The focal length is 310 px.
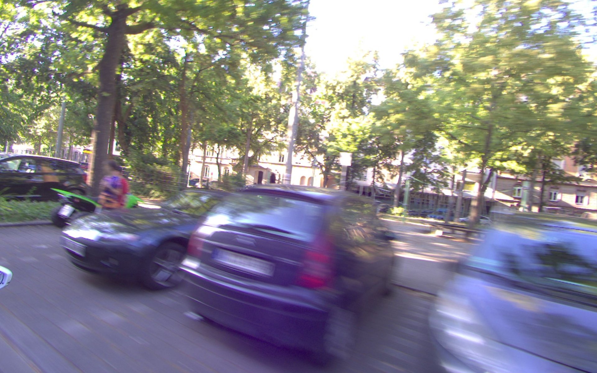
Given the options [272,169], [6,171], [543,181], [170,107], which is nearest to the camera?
[6,171]

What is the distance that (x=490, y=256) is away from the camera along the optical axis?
266 centimetres

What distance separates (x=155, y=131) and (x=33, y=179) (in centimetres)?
1211

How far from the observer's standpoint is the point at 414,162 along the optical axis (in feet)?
121

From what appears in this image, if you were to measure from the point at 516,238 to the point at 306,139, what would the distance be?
30357mm

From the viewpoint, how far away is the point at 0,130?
115ft

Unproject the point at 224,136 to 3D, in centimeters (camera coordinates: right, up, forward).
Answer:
(-571, 430, 2336)

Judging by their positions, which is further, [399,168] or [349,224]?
[399,168]

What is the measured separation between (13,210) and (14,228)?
1.00 m

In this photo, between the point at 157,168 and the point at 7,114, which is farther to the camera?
the point at 7,114

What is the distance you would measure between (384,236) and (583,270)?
80.7 inches

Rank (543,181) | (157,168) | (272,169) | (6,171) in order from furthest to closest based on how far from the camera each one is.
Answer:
(272,169) > (543,181) > (157,168) > (6,171)

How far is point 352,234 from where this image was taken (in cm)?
292

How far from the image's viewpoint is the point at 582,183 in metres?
39.7

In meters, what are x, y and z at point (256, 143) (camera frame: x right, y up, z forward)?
(-5.96, 6.87, 42.25)

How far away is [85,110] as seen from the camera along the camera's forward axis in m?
21.1

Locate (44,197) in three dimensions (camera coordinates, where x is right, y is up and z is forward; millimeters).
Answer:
(-7391, -73, 8874)

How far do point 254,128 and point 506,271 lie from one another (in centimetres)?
4331

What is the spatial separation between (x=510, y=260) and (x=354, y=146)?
62.1 feet

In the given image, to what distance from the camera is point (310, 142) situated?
118ft

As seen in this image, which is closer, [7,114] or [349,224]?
[349,224]

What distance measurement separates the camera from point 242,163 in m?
42.9

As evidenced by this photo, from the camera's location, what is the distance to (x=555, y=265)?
12.5ft
